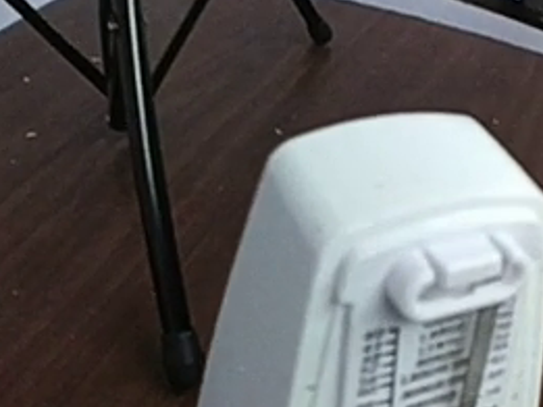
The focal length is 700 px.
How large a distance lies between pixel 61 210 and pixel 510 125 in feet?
1.03

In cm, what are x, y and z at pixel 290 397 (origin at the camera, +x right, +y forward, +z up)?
(0.3, 10.3, -2.9)

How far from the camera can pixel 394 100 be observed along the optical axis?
509 mm

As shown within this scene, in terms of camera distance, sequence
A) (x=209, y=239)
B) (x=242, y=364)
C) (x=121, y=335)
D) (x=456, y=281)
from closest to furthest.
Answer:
(x=456, y=281), (x=242, y=364), (x=121, y=335), (x=209, y=239)

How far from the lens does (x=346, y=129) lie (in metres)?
0.11

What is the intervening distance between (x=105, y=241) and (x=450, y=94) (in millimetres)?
286

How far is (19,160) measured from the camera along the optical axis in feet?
1.47

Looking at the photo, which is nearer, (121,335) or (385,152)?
(385,152)

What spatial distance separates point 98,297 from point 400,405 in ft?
0.88

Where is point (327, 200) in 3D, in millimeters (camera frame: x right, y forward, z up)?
(8, 95, 0)

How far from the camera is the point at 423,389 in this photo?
0.349 ft

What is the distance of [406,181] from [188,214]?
1.026ft

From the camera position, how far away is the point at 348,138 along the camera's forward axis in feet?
0.35

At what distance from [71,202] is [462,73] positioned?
32.4cm

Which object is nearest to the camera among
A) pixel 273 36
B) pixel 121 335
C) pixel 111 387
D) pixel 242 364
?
pixel 242 364

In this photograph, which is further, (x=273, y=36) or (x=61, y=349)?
(x=273, y=36)

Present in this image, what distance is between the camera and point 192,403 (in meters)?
0.30

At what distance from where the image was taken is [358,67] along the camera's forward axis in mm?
550

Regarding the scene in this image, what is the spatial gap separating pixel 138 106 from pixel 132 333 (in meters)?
0.11

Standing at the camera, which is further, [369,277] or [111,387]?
[111,387]

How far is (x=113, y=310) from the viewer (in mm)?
345

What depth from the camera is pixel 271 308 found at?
10.8cm

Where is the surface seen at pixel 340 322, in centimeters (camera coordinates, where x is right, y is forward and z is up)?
(0.9, 9.5, -1.6)
